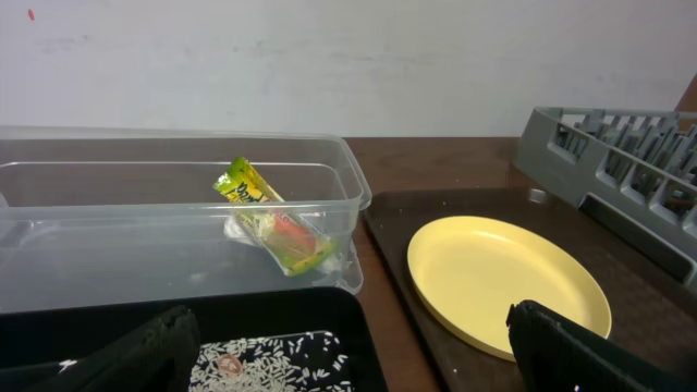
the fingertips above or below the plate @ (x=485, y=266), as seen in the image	below
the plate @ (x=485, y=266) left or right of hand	right
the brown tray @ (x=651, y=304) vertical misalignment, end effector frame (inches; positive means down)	7.0
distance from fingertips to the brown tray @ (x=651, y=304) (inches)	15.8
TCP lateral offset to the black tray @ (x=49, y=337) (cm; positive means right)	-19.6
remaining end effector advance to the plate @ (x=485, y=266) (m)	0.229
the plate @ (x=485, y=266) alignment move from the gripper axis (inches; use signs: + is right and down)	5.5, 6.1
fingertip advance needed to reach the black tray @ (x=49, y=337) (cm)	9.3
